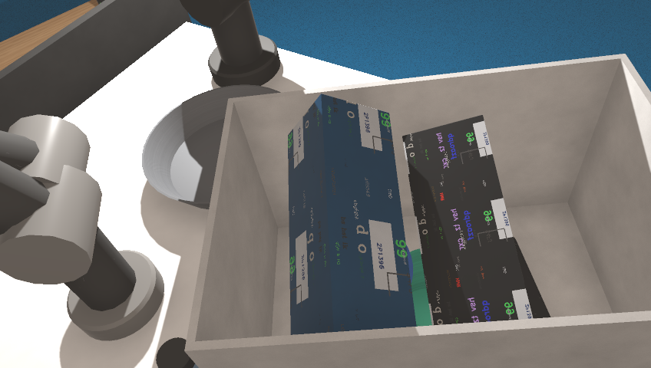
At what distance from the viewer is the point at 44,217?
46.6 centimetres

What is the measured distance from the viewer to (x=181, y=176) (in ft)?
2.467

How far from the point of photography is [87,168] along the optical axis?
797mm

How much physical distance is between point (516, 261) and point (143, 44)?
83.4cm

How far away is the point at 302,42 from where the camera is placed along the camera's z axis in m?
2.008

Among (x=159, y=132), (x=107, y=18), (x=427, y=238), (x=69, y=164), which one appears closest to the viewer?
(x=427, y=238)

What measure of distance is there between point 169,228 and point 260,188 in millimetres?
185

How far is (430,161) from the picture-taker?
1.489 ft

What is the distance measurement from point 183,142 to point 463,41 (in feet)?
4.531

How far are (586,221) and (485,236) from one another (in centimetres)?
24.3

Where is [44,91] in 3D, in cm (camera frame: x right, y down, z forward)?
(-46.7, -15.3, 84.3)

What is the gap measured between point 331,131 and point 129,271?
1.052 ft

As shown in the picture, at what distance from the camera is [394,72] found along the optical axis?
181.2 cm

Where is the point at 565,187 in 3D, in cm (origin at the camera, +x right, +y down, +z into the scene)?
(28.9, 0.4, 61.2)

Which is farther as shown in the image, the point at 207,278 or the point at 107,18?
the point at 107,18

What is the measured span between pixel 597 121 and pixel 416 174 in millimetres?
223

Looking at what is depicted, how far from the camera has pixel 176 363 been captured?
418mm

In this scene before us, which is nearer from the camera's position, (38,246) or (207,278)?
(207,278)

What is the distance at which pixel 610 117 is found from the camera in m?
0.501

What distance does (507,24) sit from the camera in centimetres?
190.7

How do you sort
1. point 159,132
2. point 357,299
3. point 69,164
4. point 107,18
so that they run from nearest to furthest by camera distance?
point 357,299
point 69,164
point 159,132
point 107,18

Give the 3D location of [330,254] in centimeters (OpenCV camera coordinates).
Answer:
(0.4, 5.2, 37.3)
